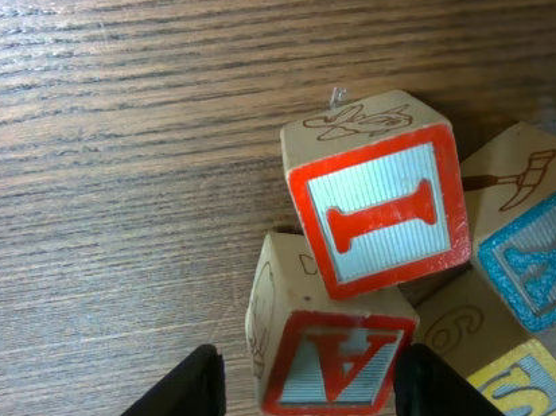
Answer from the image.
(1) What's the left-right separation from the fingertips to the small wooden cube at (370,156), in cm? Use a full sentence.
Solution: Measured sideways from the fingers, the position of the small wooden cube at (370,156) is 1.0 cm to the right.
